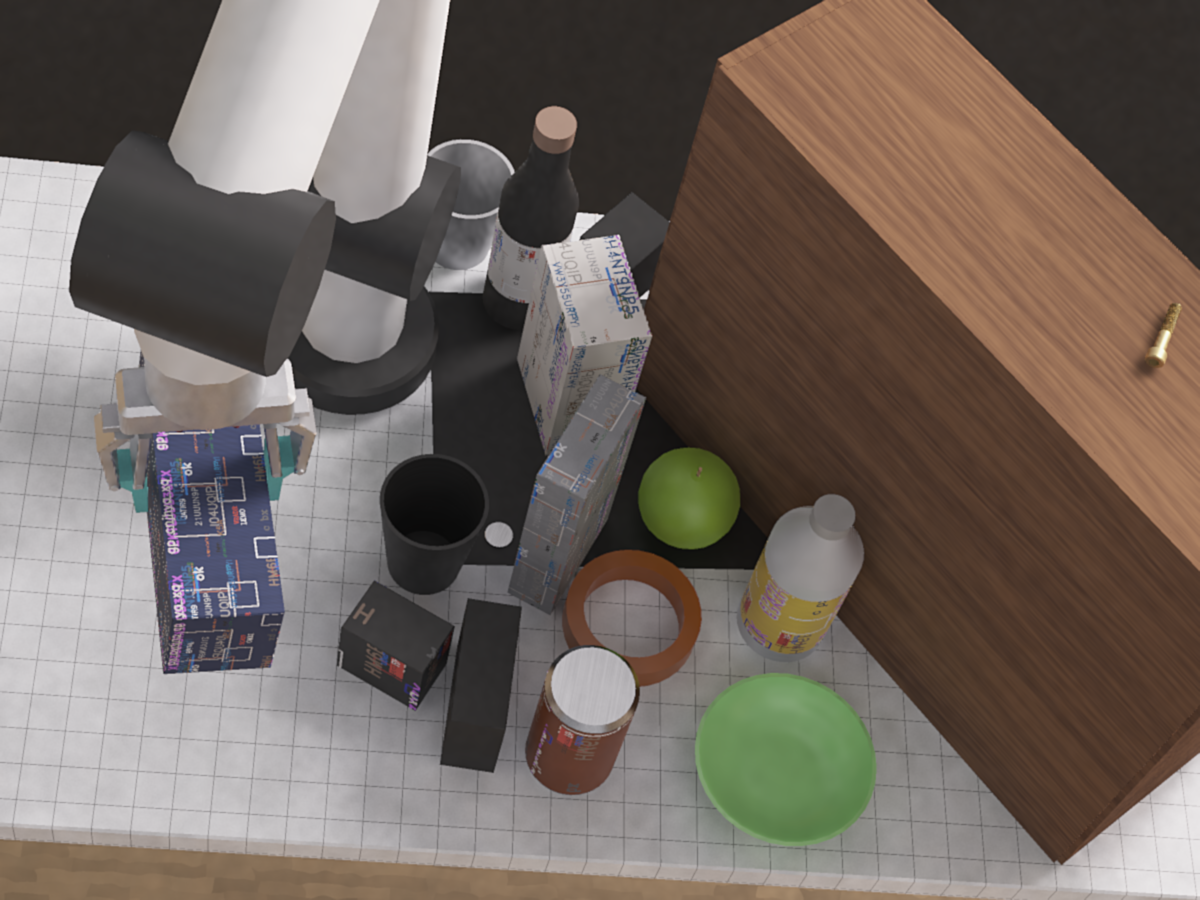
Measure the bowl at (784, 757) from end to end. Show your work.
True span ≈ 13.4 cm
Edge pixels: (720, 693), (850, 824)
Span in the image = sqrt((850 - 720)^2 + (824 - 693)^2) = 185 px
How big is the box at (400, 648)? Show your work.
True span ≈ 7.9 cm
Edge pixels: (347, 618), (440, 671)
Span in the image = sqrt((440 - 347)^2 + (671 - 618)^2) = 107 px
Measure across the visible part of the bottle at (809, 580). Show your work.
True span ≈ 6.7 cm
Edge pixels: (761, 556), (844, 597)
Span in the image = sqrt((844 - 761)^2 + (597 - 556)^2) = 93 px
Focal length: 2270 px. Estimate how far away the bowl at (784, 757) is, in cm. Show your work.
Depth = focal length * true span / span in the image = 2270 * 13.4 / 185 = 164.4 cm
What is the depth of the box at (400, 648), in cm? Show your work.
Depth = focal length * true span / span in the image = 2270 * 7.9 / 107 = 167.6 cm
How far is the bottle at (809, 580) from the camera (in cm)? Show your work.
Depth = focal length * true span / span in the image = 2270 * 6.7 / 93 = 163.5 cm
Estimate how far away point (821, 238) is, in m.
1.503
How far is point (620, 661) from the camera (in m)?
1.565
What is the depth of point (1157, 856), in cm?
168.6
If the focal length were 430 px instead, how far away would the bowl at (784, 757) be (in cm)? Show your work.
Depth = focal length * true span / span in the image = 430 * 13.4 / 185 = 31.1 cm
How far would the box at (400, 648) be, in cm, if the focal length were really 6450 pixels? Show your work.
Depth = focal length * true span / span in the image = 6450 * 7.9 / 107 = 476.2 cm
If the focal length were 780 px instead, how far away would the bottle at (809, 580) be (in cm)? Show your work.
Depth = focal length * true span / span in the image = 780 * 6.7 / 93 = 56.2 cm
